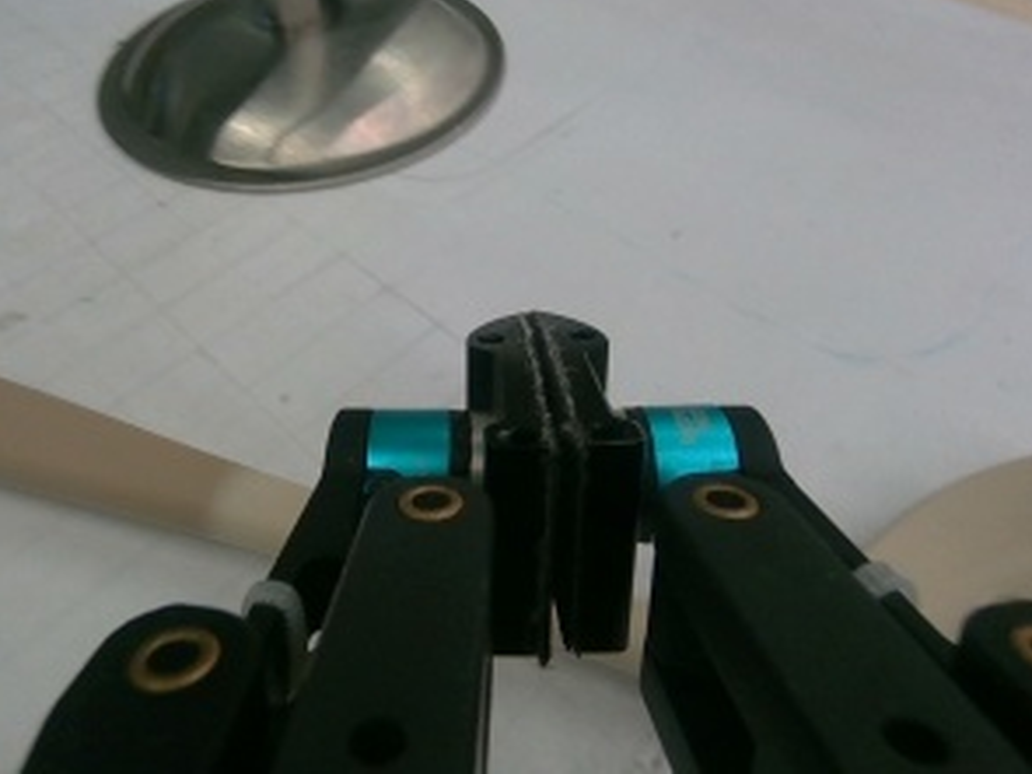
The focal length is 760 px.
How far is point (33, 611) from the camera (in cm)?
15.3
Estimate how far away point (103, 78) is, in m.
0.279
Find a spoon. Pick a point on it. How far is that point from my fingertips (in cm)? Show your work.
Where the fingertips would meet: pixel (510, 397), depth ≈ 11.2 cm
Spoon: pixel (26, 436), depth ≈ 16.8 cm
Forward = object depth − fingertip depth = 16.8 − 11.2 = 5.6 cm
Right of the fingertips ≈ -10.3 cm
Down from the fingertips ≈ 1.2 cm
Total distance = √(forward² + right² + down²) = √(5.6² + (-10.3)² + 1.2²) = 11.8 cm
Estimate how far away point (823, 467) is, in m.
0.169
